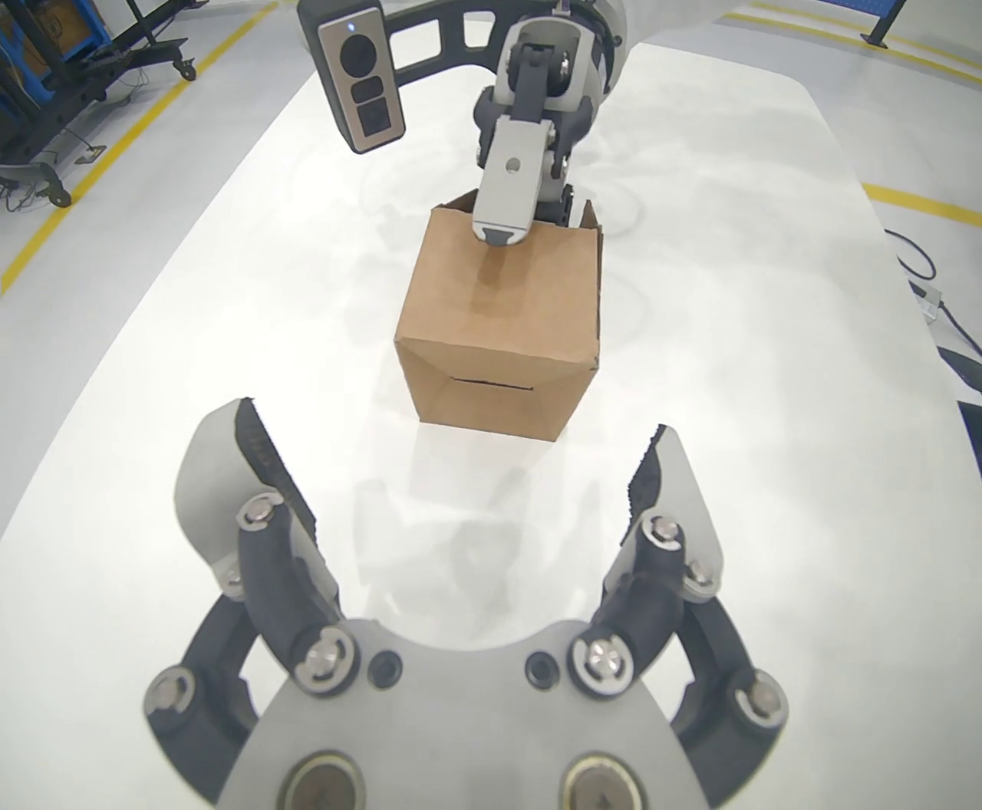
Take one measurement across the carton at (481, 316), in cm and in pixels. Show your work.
True size ≈ 8.2 cm
Edge pixels: (401, 312), (599, 324)
Apparent size = √((599 - 401)² + (324 - 312)²) = 198 px
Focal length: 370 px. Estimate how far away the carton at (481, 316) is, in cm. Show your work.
Distance = focal length × true size / apparent size = 370 × 8.2 / 198 = 15.3 cm
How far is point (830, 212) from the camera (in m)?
0.307
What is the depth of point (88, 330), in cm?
103.2
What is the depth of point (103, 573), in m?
0.177
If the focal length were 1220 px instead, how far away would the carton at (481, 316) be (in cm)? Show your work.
Distance = focal length × true size / apparent size = 1220 × 8.2 / 198 = 50.5 cm
